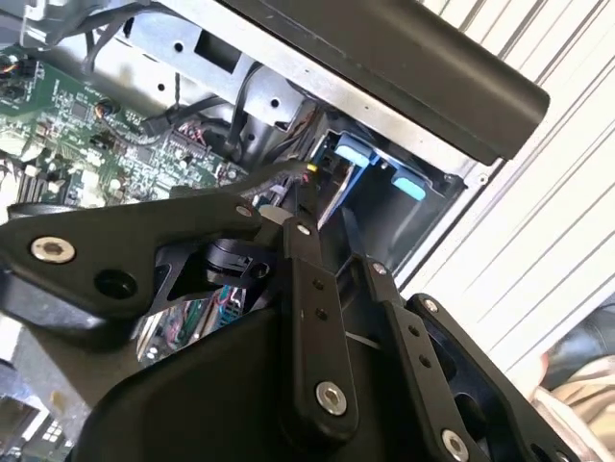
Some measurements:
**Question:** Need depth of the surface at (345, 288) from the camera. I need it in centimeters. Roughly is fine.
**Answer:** Its depth is about 12 centimeters.

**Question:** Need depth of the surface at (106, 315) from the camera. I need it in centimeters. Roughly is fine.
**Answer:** Its depth is about 6 centimeters.

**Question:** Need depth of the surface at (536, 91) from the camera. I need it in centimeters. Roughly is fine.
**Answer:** Its depth is about 15 centimeters.

